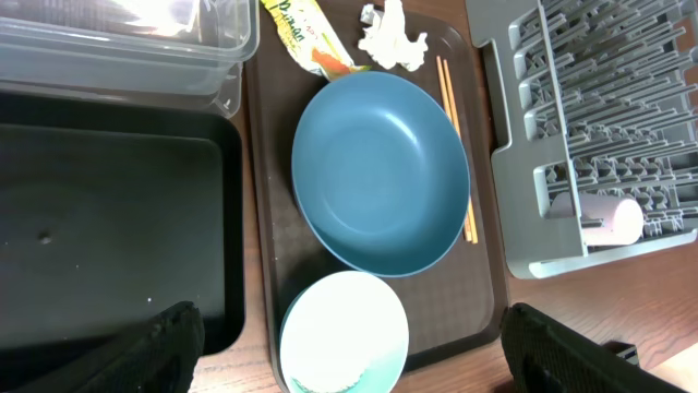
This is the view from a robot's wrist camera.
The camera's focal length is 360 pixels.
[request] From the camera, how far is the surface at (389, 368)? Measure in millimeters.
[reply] 320 millimeters
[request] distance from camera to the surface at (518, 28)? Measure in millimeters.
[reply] 447 millimeters
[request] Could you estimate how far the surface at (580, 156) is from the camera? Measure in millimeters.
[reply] 551 millimeters
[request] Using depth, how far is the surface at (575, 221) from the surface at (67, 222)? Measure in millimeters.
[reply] 475 millimeters
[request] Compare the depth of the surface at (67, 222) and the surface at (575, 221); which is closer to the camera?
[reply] The surface at (67, 222)
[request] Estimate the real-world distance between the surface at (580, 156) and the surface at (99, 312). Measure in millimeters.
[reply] 637 millimeters
